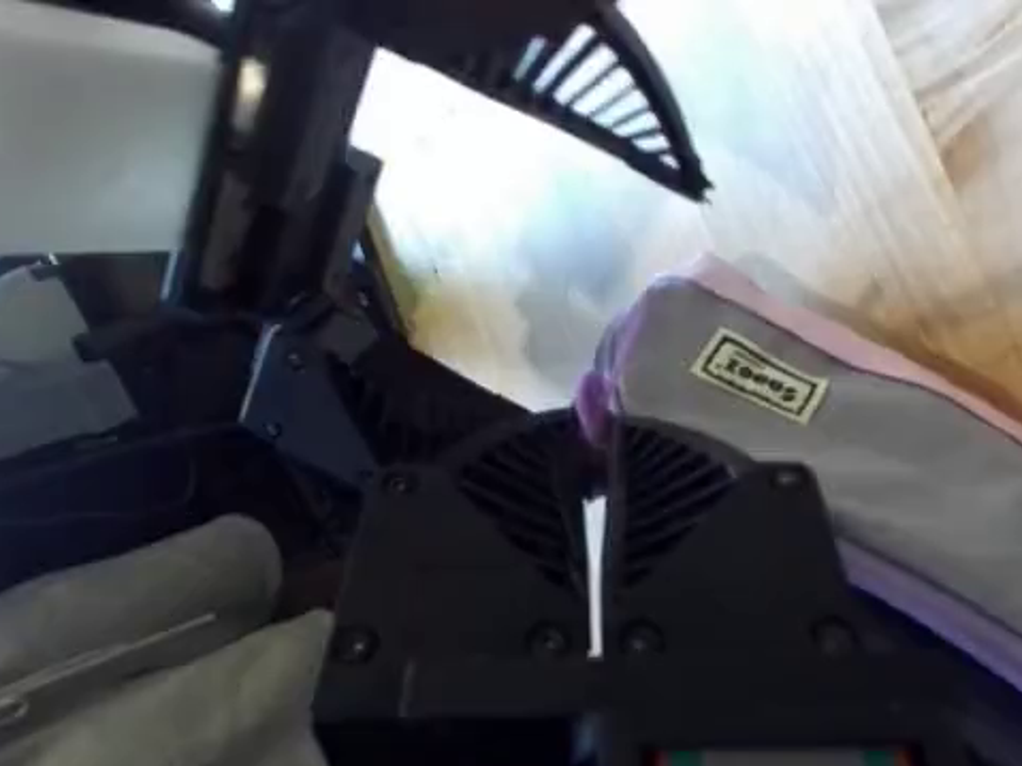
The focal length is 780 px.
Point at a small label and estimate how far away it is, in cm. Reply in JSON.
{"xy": [737, 365], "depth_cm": 24.9}
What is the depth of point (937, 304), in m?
0.284
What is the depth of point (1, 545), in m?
1.057
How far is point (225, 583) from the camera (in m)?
1.141
